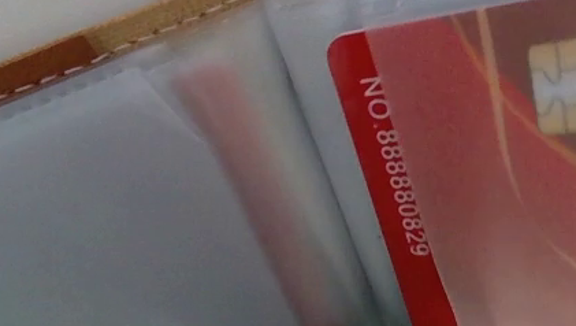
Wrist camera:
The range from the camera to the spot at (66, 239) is 8 cm.
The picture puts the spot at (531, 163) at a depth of 7 cm.
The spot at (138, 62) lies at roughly 7 cm from the camera.
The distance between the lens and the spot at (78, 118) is 7 cm.
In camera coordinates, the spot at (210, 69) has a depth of 7 cm.
